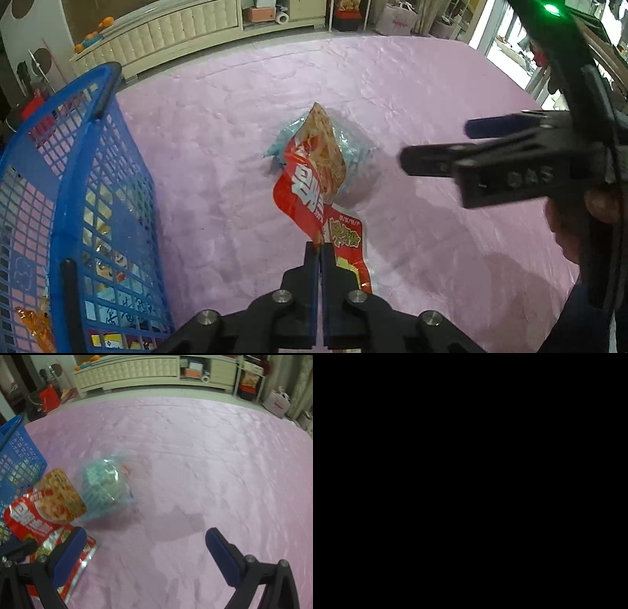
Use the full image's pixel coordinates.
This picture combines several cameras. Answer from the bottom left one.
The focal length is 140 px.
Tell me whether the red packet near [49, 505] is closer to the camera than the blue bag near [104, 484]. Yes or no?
Yes
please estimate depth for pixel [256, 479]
19.2 cm
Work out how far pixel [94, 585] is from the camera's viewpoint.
13.2 cm
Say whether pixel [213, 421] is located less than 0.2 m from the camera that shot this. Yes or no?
No
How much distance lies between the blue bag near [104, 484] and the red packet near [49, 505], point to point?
7.3 cm
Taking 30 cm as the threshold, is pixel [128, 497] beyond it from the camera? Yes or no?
No
